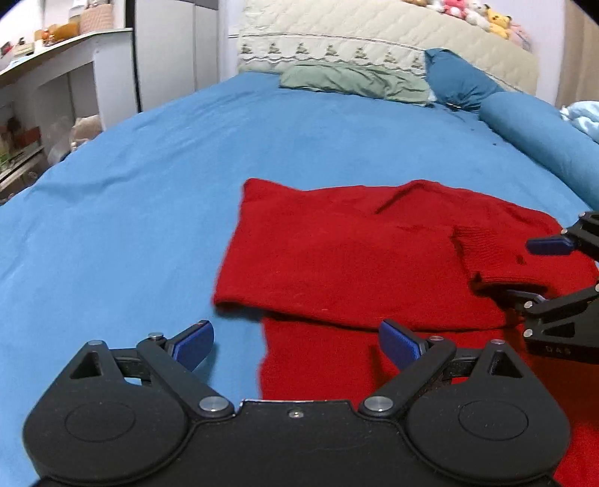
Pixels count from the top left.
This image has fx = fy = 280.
camera to the blue bedsheet at (131, 195) distance pls
=> 290 mm.
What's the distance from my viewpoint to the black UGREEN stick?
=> No black UGREEN stick in view.
Does the cuff sit beyond the 400 mm mark from the camera? Return a boolean.
=> False
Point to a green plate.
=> No green plate in this image.
